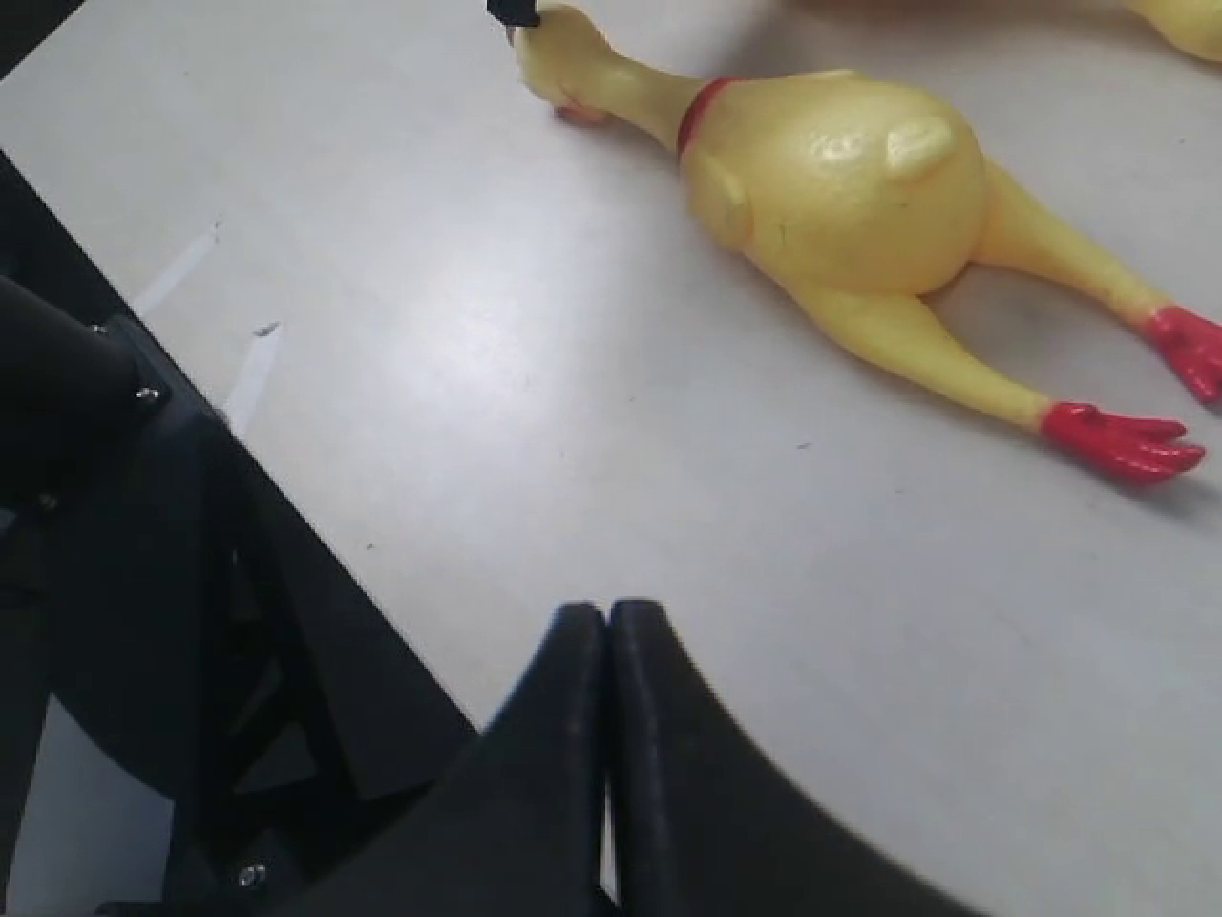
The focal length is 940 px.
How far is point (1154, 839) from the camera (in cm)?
26.9
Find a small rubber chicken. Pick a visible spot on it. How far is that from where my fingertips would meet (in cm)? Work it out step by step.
Where the fingertips would meet: pixel (604, 668), depth: about 12.0 cm
Small rubber chicken: pixel (850, 182), depth: about 32.9 cm
Forward = object depth - fingertip depth = 32.9 - 12.0 = 20.9 cm
Right of the fingertips: about 8.5 cm
Down from the fingertips: about -11.4 cm
Straight-line distance = sqrt(forward^2 + right^2 + down^2) = sqrt(20.9^2 + 8.5^2 + (-11.4)^2) = 25.3 cm
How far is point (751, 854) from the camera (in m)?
0.065
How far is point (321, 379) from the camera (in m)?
0.489
